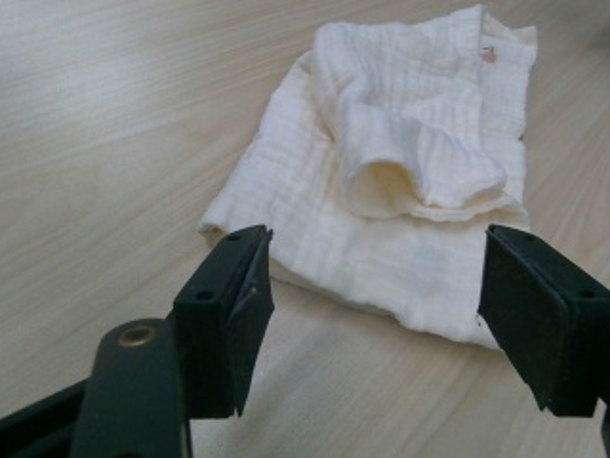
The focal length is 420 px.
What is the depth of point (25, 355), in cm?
13.4
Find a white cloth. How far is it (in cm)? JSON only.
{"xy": [378, 176], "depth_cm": 18.4}
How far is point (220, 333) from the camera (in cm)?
6.8
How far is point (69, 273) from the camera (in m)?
0.153
